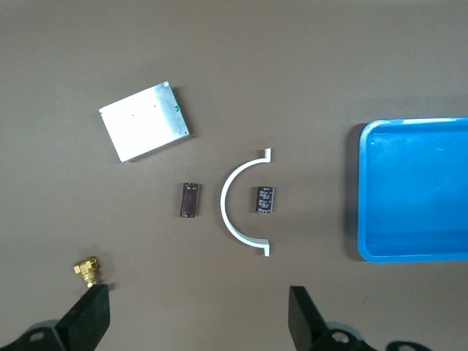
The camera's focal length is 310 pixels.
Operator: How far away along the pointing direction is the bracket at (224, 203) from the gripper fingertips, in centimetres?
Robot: Close to 41.8 cm.
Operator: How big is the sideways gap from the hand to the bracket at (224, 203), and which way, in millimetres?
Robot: Probably 22 mm right.
